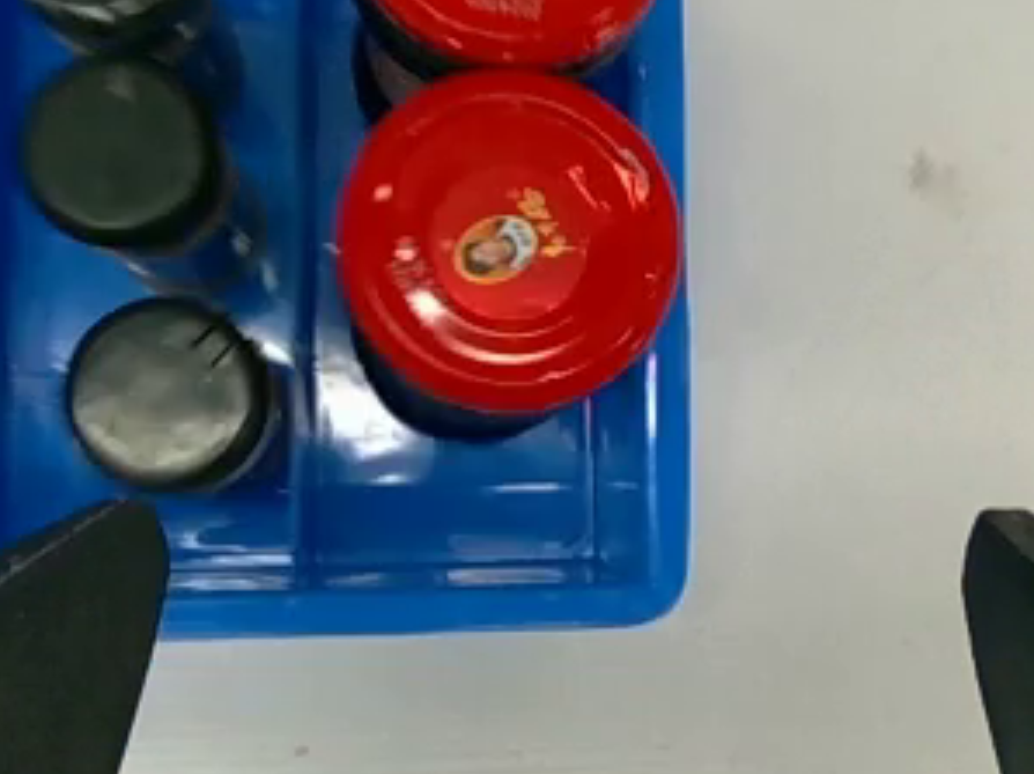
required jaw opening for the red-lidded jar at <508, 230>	0.066 meters.
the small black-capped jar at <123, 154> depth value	0.277 meters.
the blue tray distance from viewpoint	0.382 meters.
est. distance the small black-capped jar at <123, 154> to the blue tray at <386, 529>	0.142 meters.
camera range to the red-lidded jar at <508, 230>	0.254 meters.
